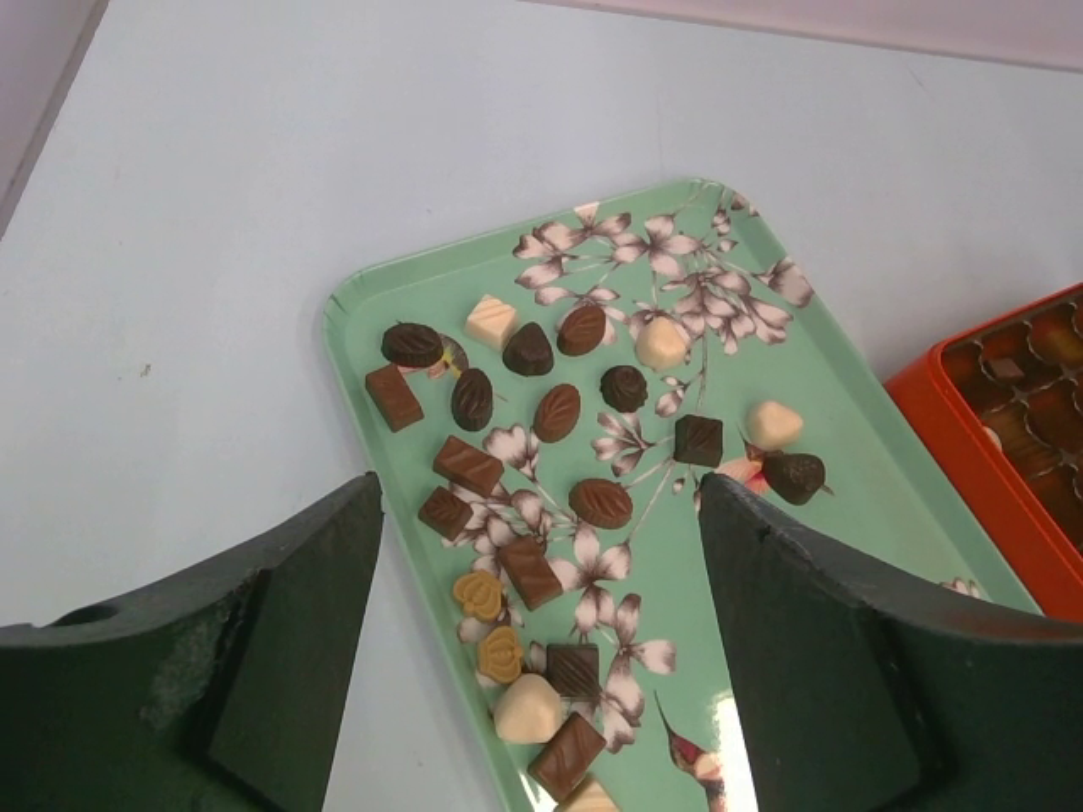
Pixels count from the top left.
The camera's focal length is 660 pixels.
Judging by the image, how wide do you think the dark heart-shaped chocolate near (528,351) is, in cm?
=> 3.0 centimeters
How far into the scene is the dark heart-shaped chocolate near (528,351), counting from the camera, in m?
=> 0.391 meters
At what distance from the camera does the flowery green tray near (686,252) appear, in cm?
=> 45.8 centimeters
